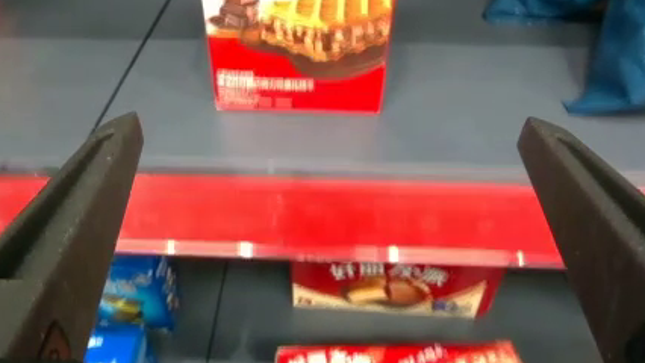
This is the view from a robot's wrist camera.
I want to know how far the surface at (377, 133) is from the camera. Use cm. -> ~29.2 cm
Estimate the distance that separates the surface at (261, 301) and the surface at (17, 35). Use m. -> ~0.450 m
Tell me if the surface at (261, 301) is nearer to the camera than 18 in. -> No
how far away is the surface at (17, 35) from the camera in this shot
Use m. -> ~0.365 m
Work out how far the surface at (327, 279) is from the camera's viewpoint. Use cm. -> ~66.2 cm
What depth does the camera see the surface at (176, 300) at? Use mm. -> ~672 mm
